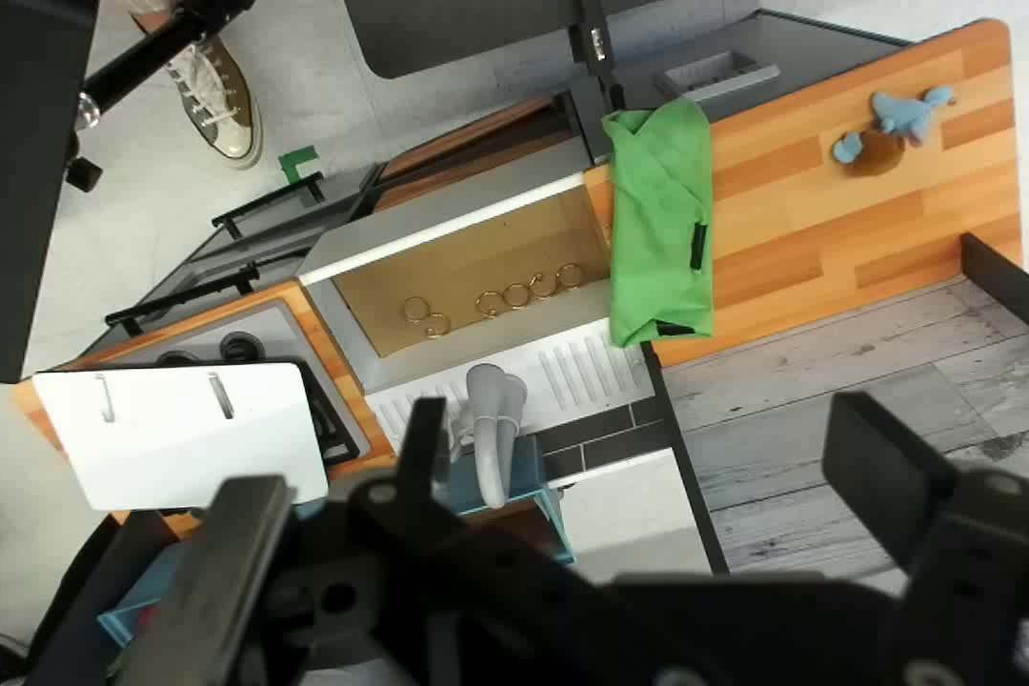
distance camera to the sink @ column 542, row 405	84.7 cm
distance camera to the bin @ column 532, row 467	70.3 cm
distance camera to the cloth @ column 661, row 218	66.7 cm
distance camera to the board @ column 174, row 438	82.1 cm
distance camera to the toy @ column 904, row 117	61.7 cm
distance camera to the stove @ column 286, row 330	77.8 cm
